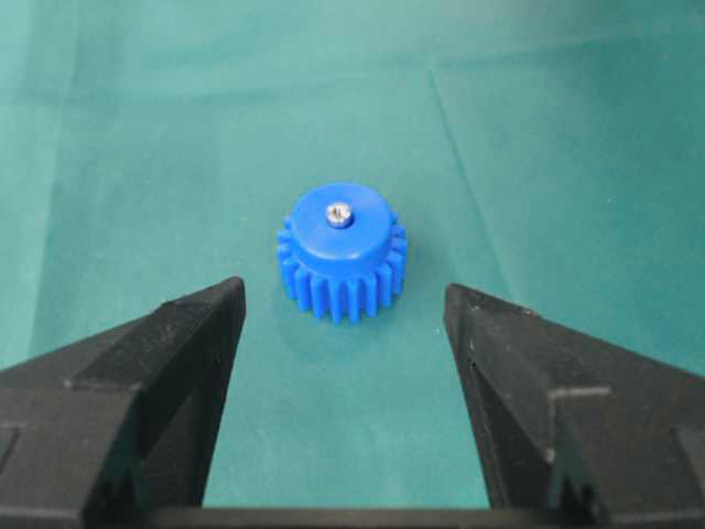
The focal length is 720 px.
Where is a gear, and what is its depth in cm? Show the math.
Position in the image: (342, 250)
Edge pixels: (342, 183), (342, 316)
Size in pixels = 316 - 183 = 133 px
True size ~ 6.7 cm
Depth = focal length * true size / size in pixels = 720 * 6.7 / 133 = 36.3 cm
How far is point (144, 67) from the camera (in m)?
0.48
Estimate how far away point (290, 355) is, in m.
0.35
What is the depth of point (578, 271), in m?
0.37
